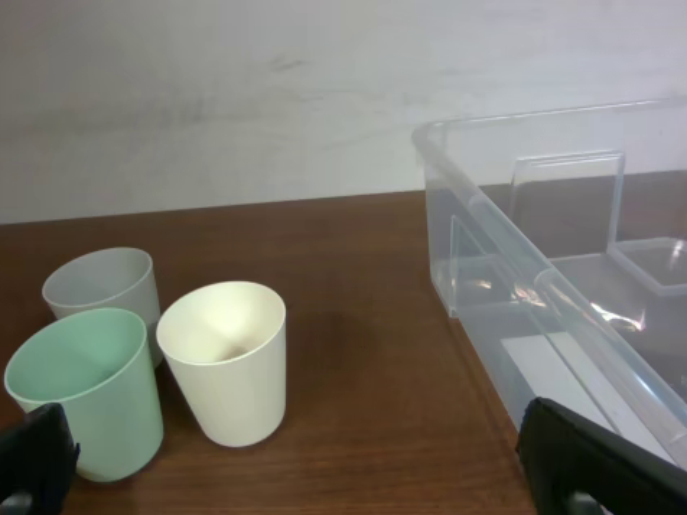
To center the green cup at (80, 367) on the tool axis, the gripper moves 14.3 cm to the left and 12.2 cm down.
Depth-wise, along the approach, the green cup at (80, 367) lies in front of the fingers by 16.9 cm.
